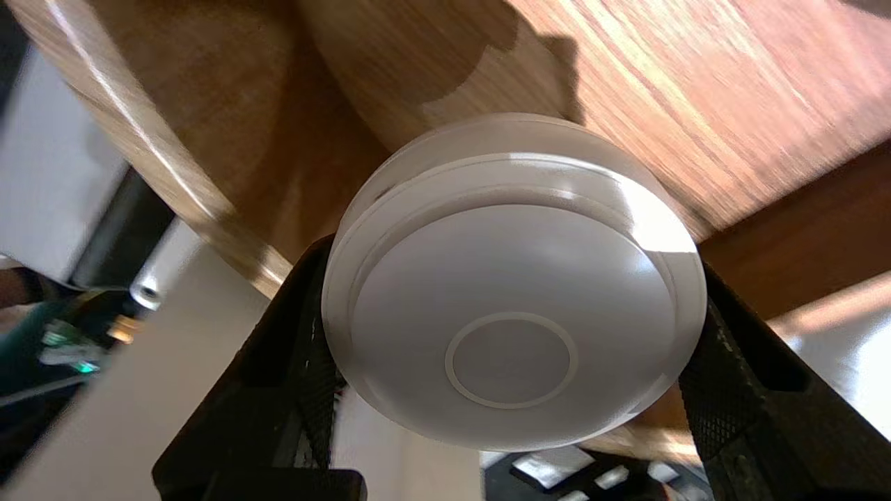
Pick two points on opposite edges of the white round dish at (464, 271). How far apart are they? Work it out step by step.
Actual size ~ 7.1 cm
Edge pixels: (334, 242), (701, 325)
Size in the image = sqrt((701 - 334)**2 + (325 - 242)**2) = 376 px
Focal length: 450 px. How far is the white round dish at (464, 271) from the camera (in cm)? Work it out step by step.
Distance = focal length * actual size / size in the image = 450 * 7.1 / 376 = 8.5 cm
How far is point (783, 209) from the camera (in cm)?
21.8
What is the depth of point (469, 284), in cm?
8.0
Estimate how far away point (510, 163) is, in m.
0.074
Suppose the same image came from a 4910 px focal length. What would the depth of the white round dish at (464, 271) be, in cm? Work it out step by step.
Distance = focal length * actual size / size in the image = 4910 * 7.1 / 376 = 92.7 cm
